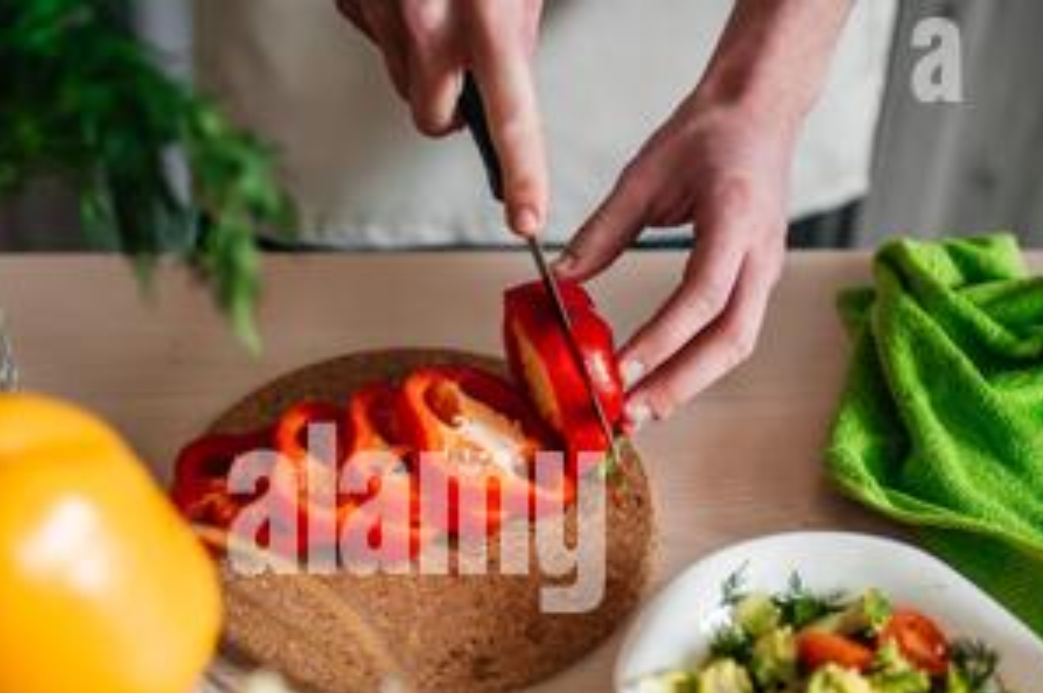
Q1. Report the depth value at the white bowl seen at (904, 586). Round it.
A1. ~92cm

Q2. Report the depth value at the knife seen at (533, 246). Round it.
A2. ~98cm

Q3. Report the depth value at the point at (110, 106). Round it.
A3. ~75cm

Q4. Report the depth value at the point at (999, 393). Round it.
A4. ~101cm

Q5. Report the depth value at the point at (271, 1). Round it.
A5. ~115cm

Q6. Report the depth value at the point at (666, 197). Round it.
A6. ~103cm

